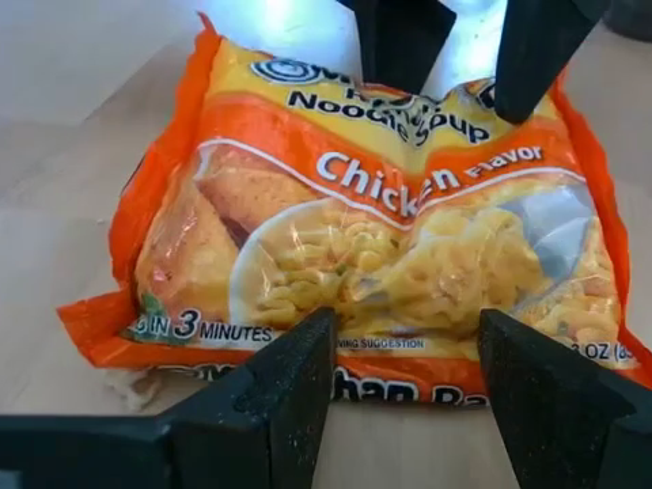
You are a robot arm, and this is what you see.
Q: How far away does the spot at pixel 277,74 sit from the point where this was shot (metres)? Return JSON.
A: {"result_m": 0.133}
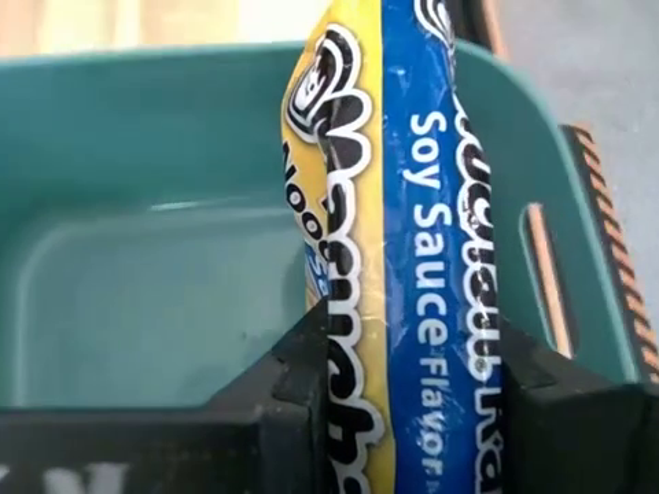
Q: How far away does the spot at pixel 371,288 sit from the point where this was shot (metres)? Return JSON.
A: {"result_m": 0.069}
